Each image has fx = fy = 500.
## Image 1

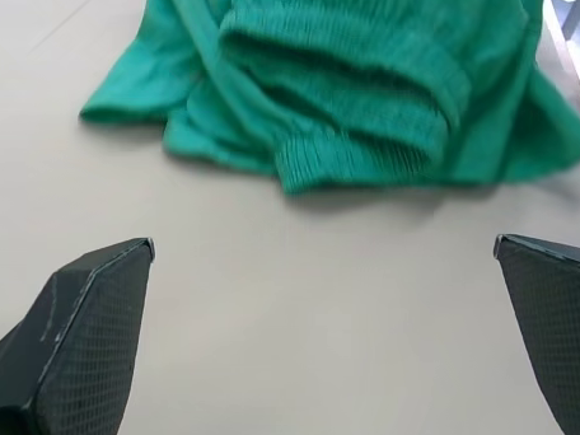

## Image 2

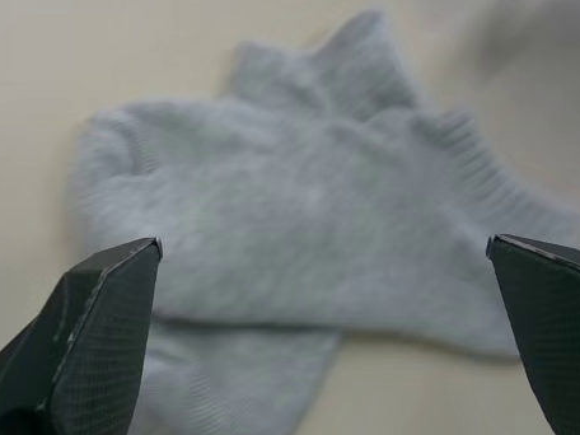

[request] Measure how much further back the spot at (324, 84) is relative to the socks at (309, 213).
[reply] About 1.3 inches.
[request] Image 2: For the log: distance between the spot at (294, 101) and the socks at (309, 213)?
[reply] About 2.0 inches.
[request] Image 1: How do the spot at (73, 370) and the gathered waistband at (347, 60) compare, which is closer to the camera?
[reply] The spot at (73, 370).
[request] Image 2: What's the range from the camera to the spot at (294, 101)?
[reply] About 7.4 inches.
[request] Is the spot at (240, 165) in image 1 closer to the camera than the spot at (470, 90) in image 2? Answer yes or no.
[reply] No.
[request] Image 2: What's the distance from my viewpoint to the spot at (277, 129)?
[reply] About 7.1 inches.
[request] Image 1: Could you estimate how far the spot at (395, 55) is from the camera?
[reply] About 9.8 inches.
